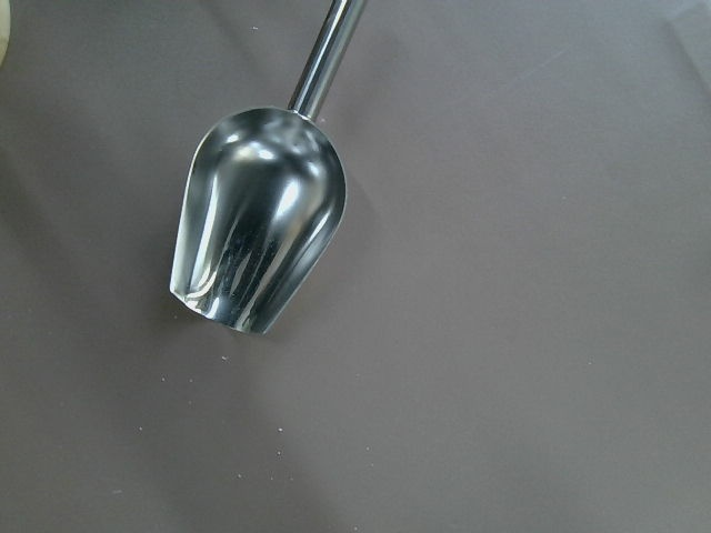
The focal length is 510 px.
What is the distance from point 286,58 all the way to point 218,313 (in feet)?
0.581

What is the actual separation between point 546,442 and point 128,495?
0.289 metres

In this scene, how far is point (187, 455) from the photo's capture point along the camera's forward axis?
351 mm

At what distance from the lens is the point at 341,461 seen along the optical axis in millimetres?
352

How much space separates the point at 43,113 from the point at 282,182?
0.573 ft

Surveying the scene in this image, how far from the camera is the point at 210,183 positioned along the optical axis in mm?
314

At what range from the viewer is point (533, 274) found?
0.350 metres

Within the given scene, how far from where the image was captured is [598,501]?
0.353 metres

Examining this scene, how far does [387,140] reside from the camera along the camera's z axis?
1.140 ft

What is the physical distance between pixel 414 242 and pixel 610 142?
14.9 centimetres

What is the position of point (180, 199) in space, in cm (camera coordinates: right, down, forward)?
(-11.9, -4.4, 34.8)

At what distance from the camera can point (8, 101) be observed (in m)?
0.345

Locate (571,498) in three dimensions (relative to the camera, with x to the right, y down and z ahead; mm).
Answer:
(148, 161, 353)

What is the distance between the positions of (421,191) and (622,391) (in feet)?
0.639

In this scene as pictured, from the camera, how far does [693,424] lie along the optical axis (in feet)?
1.157

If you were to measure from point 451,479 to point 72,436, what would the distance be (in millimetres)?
261

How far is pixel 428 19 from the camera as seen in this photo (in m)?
0.346

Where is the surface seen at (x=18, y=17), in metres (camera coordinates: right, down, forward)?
(-0.229, -0.167, 0.344)
